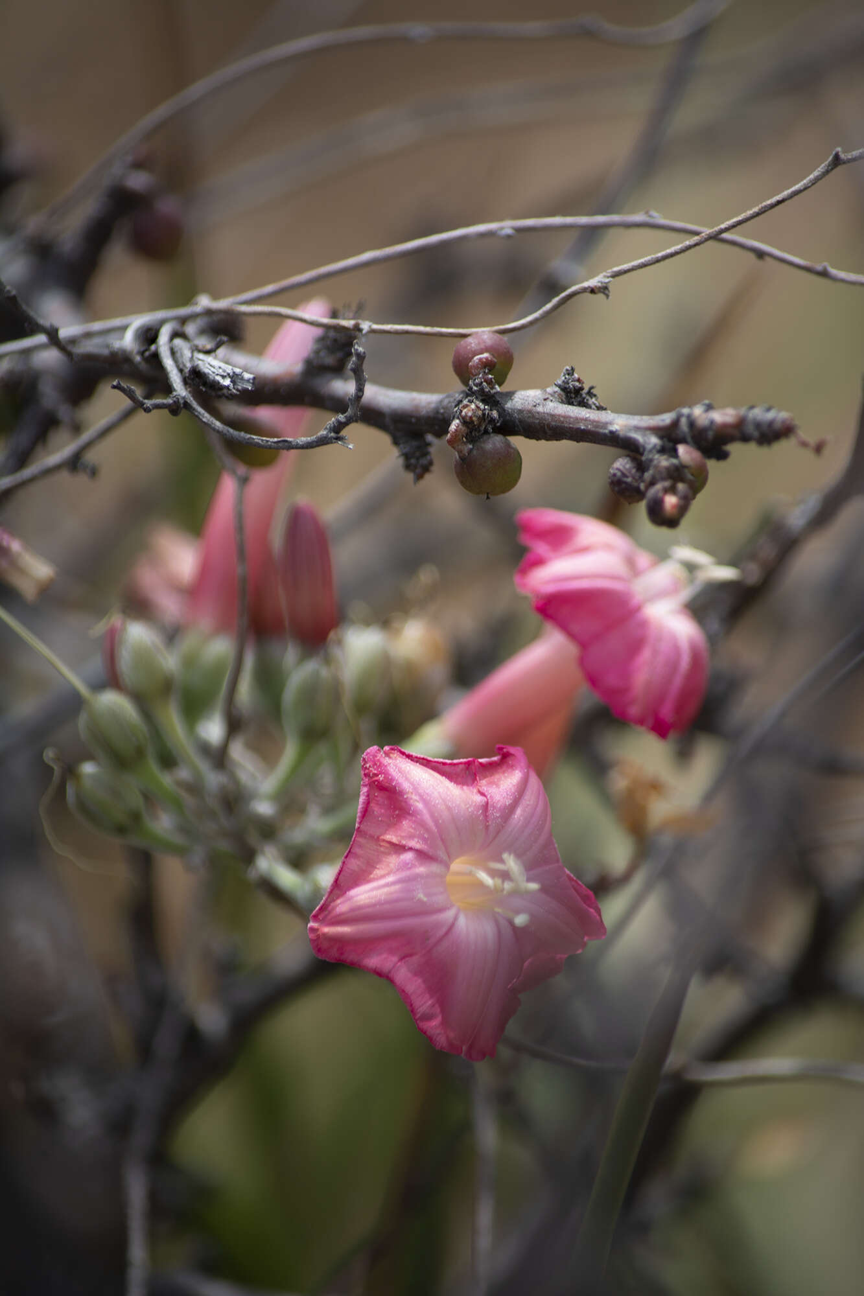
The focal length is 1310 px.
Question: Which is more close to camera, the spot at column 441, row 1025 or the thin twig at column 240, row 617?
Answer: It looks like the spot at column 441, row 1025 is nearer.

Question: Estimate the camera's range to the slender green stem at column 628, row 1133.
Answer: Maybe 16 cm.

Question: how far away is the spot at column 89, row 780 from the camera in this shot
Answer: 18 cm, roughly.

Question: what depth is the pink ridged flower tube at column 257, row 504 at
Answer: The depth is 21 cm.

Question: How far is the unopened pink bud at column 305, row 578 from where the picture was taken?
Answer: Roughly 20 cm.

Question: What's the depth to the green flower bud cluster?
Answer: Its depth is about 19 cm.

